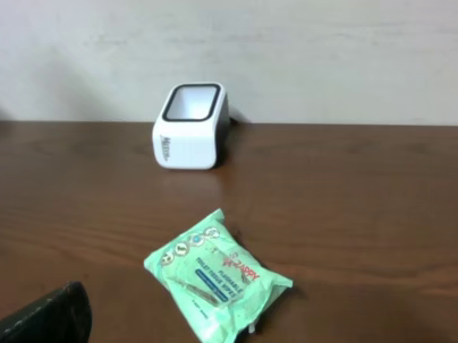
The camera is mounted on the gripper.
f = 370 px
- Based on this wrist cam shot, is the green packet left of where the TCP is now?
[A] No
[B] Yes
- B
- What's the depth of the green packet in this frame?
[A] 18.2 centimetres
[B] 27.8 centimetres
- B
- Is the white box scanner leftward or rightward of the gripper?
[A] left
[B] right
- A
